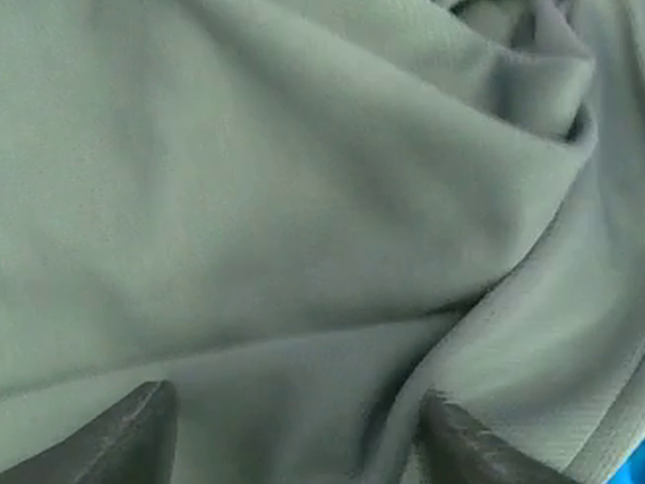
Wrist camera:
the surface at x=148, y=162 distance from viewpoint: 158 mm.
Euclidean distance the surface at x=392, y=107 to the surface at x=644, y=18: 66 mm.
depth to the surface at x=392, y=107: 145 mm.
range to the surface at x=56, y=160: 164 mm.
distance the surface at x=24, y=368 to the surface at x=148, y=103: 64 mm.
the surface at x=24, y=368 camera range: 165 mm.
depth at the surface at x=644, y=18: 171 mm.
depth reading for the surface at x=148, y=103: 160 mm.
